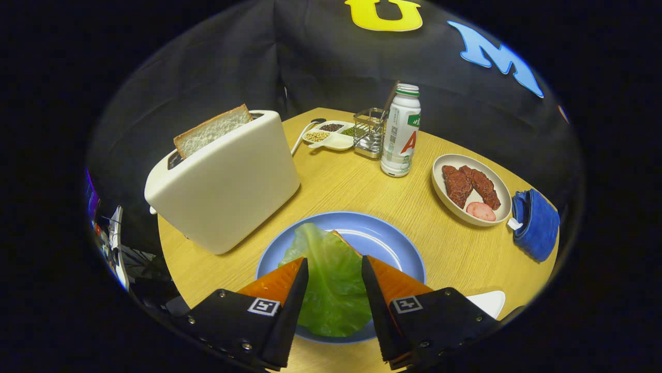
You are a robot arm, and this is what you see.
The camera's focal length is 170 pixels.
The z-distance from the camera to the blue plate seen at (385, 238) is 9 in.
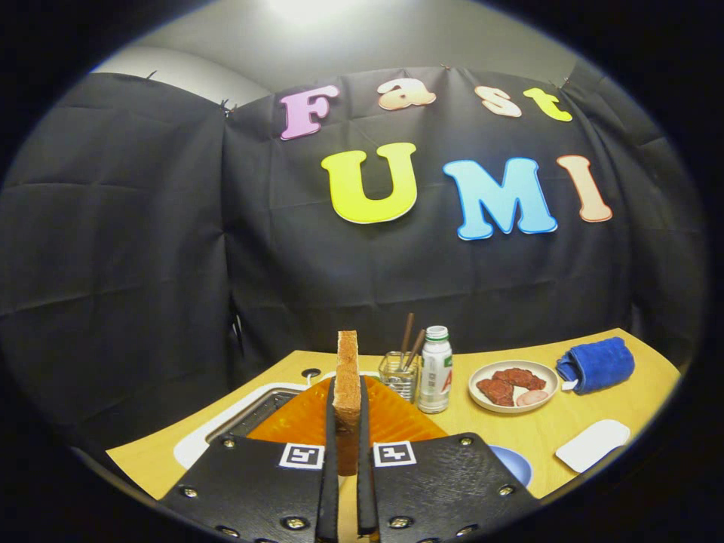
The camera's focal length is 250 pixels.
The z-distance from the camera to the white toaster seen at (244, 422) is 9 in.
